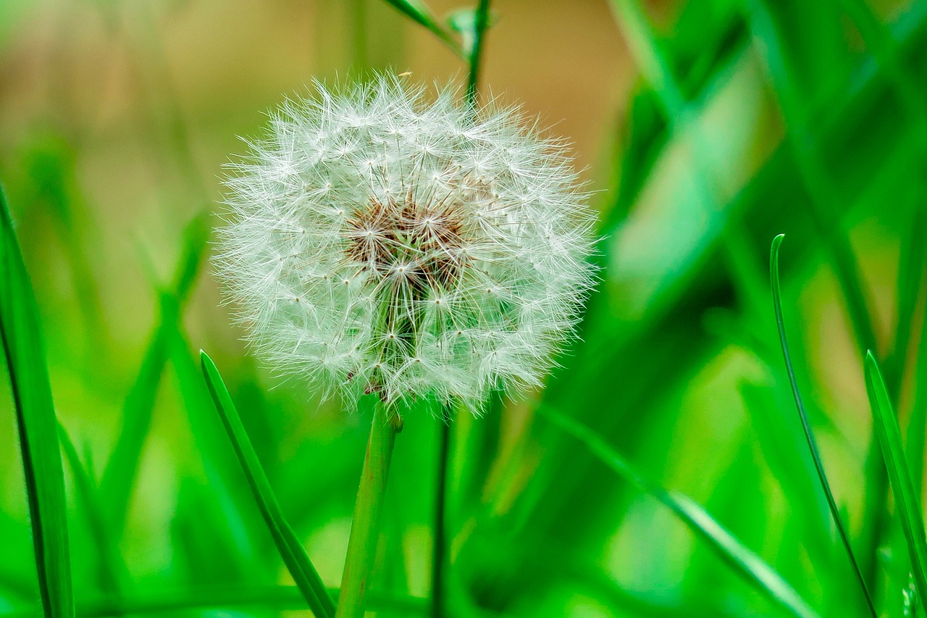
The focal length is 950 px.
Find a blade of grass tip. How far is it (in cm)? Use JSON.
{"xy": [805, 420], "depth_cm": 10.1}
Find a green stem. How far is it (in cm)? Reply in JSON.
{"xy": [368, 513], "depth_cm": 9.4}
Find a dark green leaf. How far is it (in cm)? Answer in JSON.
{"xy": [691, 519], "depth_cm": 12.2}
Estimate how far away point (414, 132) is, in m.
0.127
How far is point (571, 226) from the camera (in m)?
0.136
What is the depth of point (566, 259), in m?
0.130
